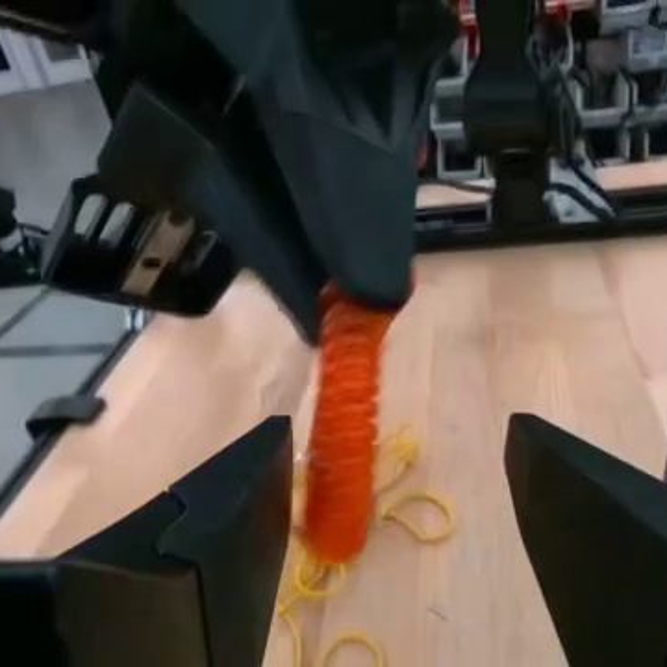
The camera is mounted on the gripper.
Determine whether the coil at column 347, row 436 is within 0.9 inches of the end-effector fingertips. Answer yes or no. yes
